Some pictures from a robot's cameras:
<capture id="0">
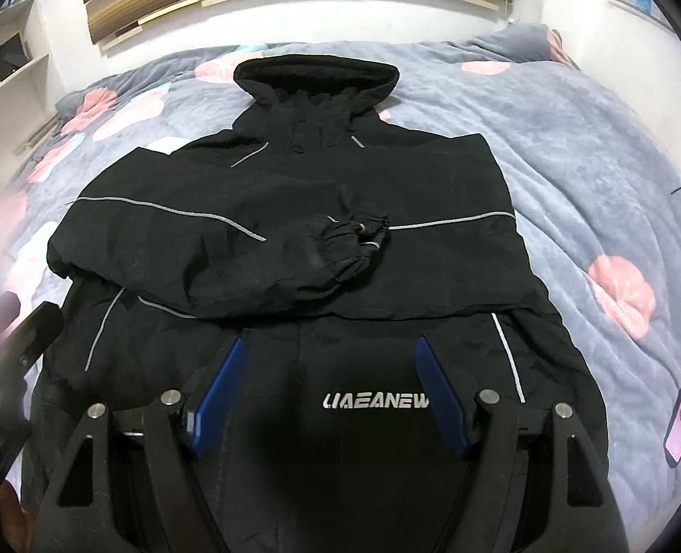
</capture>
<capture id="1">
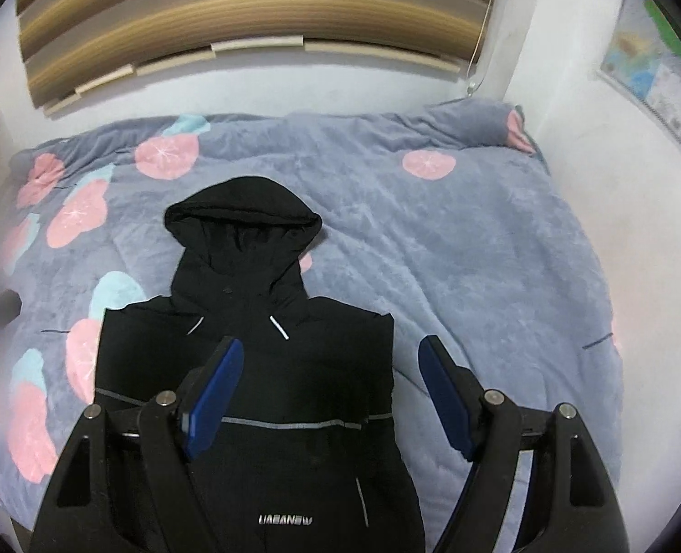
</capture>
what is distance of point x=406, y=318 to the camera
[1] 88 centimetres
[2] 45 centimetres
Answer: 2
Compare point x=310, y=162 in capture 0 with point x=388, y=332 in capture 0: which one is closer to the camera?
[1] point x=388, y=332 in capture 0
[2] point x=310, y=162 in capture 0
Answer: 1
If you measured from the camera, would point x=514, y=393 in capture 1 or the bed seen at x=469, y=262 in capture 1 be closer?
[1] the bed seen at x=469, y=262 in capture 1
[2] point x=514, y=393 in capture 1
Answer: 2
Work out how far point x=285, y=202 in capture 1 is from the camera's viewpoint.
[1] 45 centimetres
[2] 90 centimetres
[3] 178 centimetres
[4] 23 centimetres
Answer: 1
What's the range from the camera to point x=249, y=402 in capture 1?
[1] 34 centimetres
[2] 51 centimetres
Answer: 1
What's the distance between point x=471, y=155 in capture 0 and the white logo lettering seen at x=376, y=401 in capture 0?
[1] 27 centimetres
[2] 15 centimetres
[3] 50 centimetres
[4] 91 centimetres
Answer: 1
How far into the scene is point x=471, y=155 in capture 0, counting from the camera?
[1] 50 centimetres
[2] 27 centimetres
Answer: 2
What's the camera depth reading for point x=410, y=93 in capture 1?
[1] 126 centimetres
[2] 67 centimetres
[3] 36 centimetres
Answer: 2
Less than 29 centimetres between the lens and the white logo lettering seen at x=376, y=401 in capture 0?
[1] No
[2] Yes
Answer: 2
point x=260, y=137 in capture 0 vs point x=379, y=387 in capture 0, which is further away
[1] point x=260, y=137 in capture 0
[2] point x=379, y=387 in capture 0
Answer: 1
